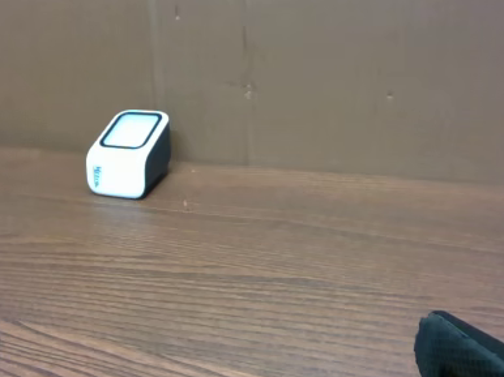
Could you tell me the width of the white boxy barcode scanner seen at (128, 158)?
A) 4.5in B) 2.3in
A) 4.5in
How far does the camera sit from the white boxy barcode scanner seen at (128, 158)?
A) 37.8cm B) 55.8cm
B) 55.8cm
